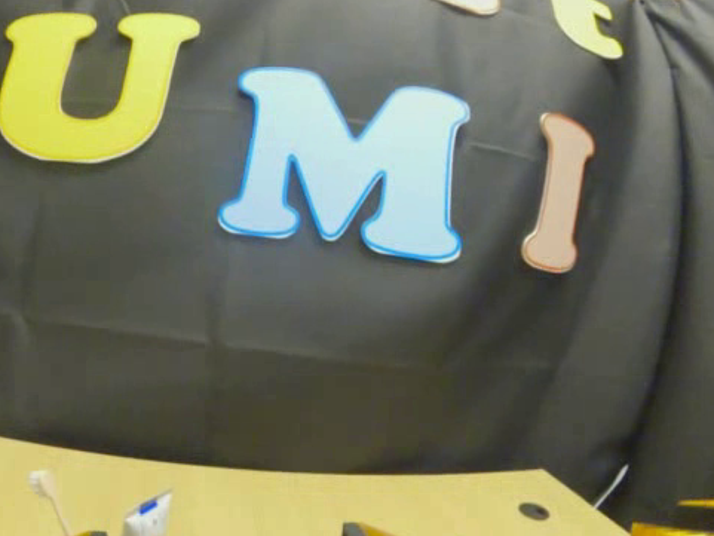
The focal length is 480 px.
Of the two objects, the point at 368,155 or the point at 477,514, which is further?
the point at 368,155

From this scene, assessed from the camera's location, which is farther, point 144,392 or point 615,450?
point 615,450

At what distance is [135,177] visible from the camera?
0.71m

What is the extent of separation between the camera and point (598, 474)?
1.07 meters

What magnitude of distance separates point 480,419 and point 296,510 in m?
0.47

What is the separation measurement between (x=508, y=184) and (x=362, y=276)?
0.37 meters

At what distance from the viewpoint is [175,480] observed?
593mm

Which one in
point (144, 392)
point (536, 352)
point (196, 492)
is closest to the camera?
point (196, 492)

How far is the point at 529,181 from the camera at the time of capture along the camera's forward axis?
0.92 meters

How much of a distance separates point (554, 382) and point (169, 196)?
88.7cm

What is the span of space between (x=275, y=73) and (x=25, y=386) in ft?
2.52

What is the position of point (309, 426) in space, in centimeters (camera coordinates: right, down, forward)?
(-7.7, 32.3, 81.0)

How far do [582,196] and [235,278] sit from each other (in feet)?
2.52

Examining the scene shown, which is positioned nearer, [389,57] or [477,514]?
[477,514]

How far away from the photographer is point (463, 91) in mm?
867

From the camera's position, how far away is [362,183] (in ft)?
2.68

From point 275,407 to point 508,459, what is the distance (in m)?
0.56

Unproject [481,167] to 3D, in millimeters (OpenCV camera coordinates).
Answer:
(247, -221, 884)

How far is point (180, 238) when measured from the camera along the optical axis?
0.73 m

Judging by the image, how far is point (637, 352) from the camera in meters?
1.06

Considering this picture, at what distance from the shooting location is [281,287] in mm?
786

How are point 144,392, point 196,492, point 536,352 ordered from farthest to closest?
point 536,352
point 144,392
point 196,492

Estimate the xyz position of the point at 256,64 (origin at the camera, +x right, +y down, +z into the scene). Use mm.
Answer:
(-153, -416, 767)
